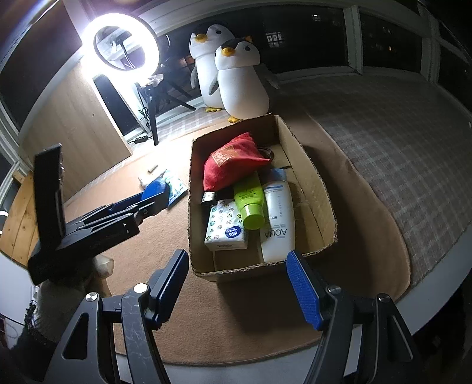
The width across the green tube works out to 38 mm.
As the crow flies, the green tube at pixel (248, 190) to the cardboard box at pixel (315, 221) is 108 mm.
From the lens, the cardboard box at pixel (315, 221) is about 241 mm away.
The distance between the lens and the green tube is 265 mm.
